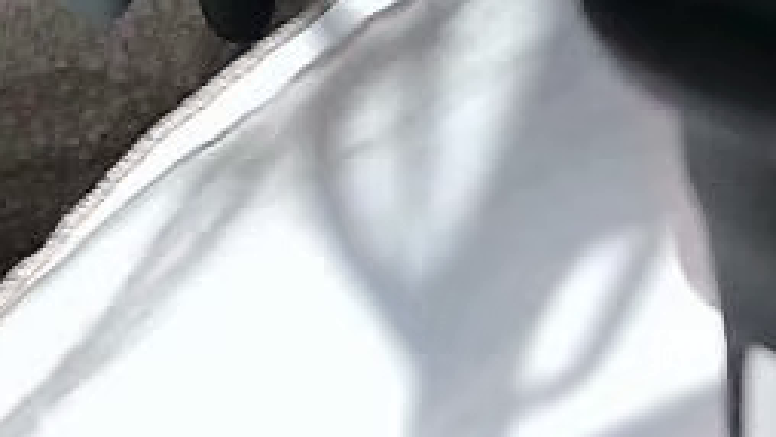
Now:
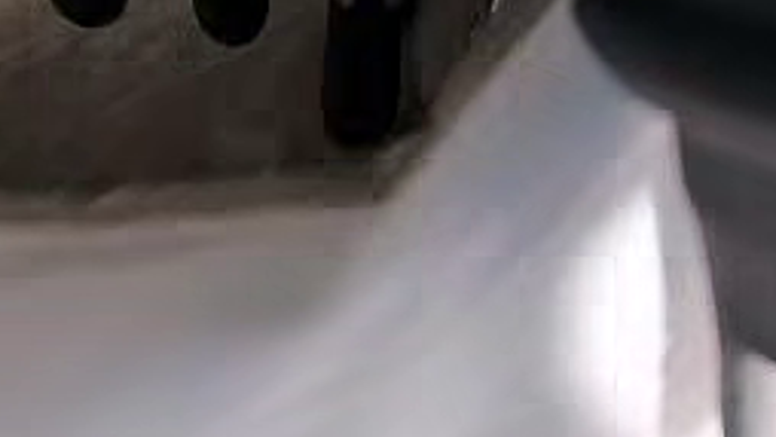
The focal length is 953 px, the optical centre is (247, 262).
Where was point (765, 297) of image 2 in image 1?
on the gripper
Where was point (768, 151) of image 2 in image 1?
on the gripper
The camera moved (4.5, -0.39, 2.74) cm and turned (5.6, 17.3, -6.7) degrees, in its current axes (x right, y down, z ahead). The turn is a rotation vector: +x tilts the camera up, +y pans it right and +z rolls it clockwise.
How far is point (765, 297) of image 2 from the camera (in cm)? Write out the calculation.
Match in image 1: it moves with the camera, so can't triangulate
Estimated depth ≈ 6.8 cm
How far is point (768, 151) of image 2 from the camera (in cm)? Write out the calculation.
Match in image 1: it moves with the camera, so can't triangulate
Estimated depth ≈ 6.1 cm
